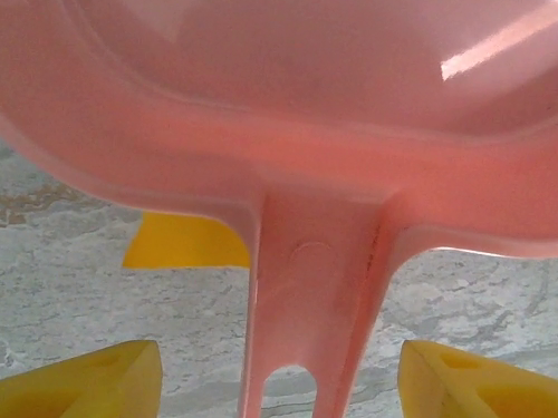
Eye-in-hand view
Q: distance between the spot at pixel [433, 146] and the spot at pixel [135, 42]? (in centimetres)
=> They're about 7.1cm apart.
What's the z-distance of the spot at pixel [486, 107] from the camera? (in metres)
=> 0.096m or so.
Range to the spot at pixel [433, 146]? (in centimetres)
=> It's 10.1cm away.
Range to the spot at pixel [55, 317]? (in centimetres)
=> About 14.7cm.
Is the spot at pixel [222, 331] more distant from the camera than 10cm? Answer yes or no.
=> Yes
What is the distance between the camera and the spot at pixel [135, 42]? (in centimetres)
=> 9.4cm from the camera.
